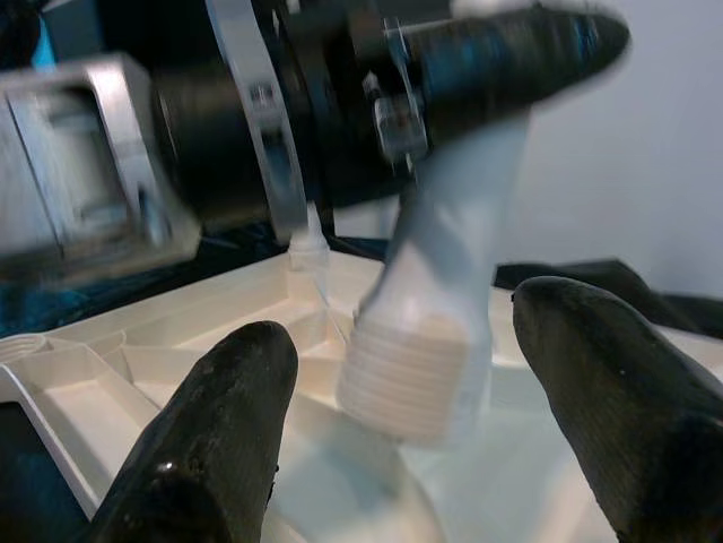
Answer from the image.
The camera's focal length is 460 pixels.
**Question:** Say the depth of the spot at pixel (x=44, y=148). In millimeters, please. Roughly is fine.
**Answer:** It's 93 mm away.

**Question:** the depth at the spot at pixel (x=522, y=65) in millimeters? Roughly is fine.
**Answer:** About 109 mm from the camera.

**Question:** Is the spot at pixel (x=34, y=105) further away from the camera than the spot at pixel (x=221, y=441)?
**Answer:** yes

